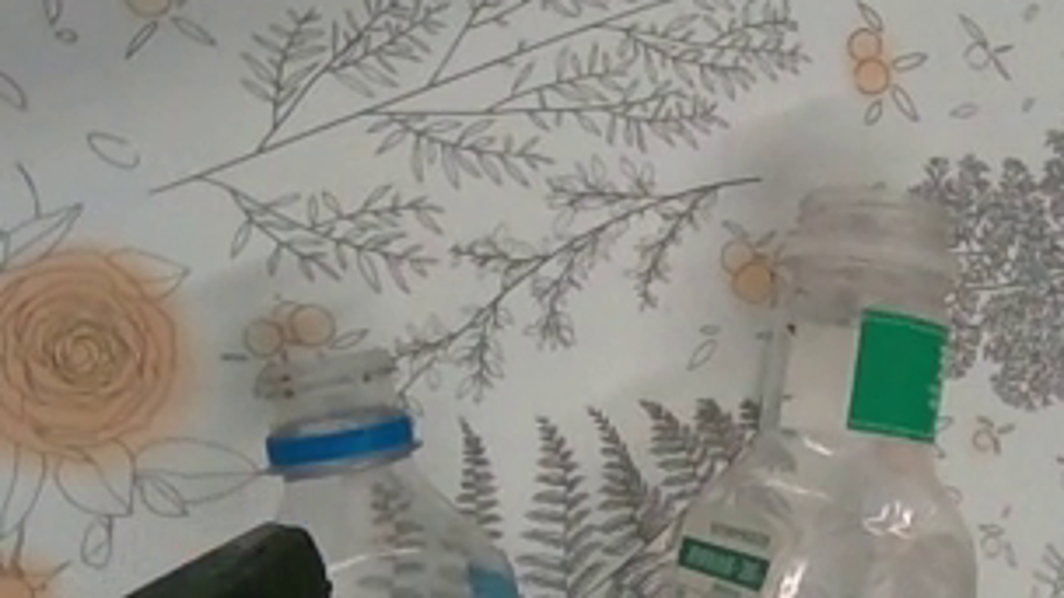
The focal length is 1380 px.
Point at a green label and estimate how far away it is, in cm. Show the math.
Location: (901, 347)
Opposite edges: (890, 433), (908, 316)
Apparent size = sqrt((908 - 890)**2 + (433 - 316)**2) = 118 px
Actual size ~ 2.6 cm
Depth = focal length * actual size / apparent size = 1380 * 2.6 / 118 = 30.4 cm
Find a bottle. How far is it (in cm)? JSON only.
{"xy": [824, 571], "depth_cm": 29.3}
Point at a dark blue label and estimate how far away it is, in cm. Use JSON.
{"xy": [488, 589], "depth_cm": 29.5}
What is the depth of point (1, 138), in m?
0.281
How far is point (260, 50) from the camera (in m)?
0.297
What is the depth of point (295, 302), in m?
0.303
